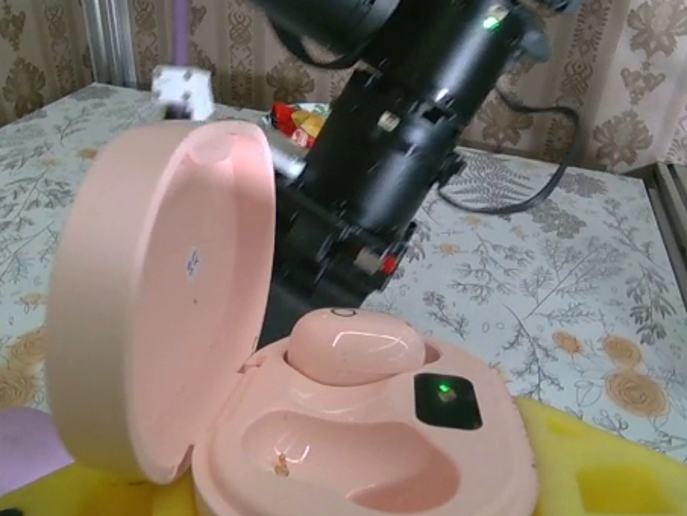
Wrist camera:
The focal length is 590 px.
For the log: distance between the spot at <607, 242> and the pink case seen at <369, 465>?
Approximately 52.8 cm.
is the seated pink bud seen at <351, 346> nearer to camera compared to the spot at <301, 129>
yes
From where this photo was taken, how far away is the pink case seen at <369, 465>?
Approximately 7.0 cm.
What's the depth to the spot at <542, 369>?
Its depth is about 40.2 cm.
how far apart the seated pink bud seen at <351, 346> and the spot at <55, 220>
About 49.5 cm apart.
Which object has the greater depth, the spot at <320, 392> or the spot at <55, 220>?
Looks like the spot at <55, 220>.
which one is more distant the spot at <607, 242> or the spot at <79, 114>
The spot at <79, 114> is the more distant one.
